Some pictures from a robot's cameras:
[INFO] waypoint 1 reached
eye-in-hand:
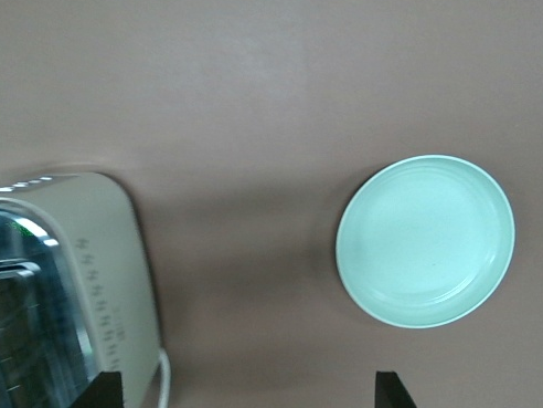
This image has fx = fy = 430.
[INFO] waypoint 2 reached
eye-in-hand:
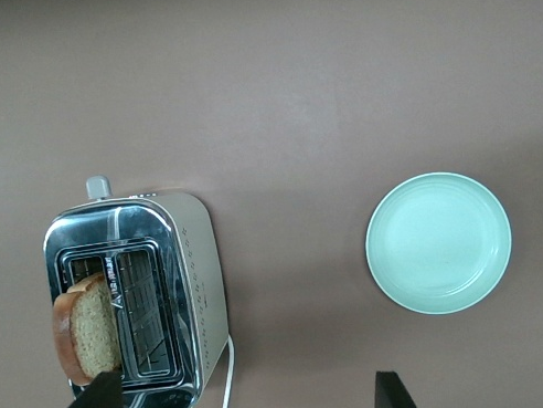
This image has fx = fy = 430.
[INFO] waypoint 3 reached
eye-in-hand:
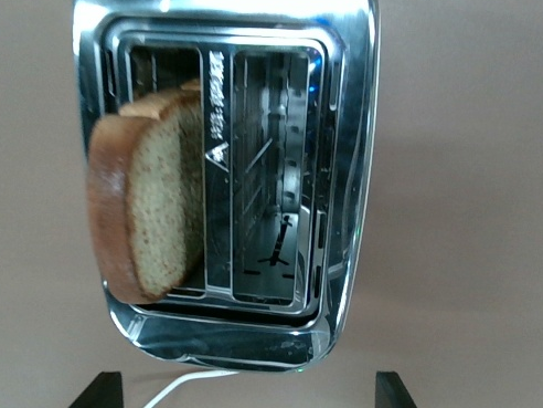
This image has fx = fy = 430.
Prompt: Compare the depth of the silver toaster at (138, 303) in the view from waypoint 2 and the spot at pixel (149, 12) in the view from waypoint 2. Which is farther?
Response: spot at pixel (149, 12) in the view from waypoint 2

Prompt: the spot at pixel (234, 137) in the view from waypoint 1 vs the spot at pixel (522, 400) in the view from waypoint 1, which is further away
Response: spot at pixel (522, 400) in the view from waypoint 1

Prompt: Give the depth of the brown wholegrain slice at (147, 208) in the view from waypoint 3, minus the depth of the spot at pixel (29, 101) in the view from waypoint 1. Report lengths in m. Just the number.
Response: -0.244

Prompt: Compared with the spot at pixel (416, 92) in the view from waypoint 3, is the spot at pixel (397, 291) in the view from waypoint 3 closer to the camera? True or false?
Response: False.

